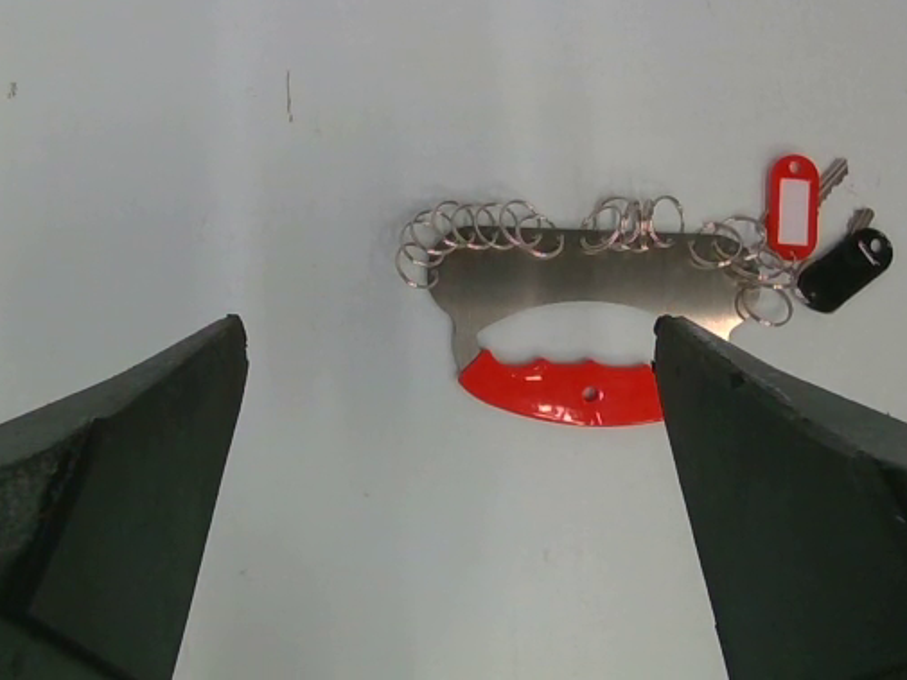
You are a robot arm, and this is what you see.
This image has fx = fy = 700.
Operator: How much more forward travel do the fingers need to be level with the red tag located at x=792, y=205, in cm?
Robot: About 13.8 centimeters
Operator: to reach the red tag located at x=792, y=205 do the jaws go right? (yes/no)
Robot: Yes
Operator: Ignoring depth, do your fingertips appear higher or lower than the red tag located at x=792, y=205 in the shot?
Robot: Lower
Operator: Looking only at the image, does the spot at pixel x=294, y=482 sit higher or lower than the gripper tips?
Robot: Lower
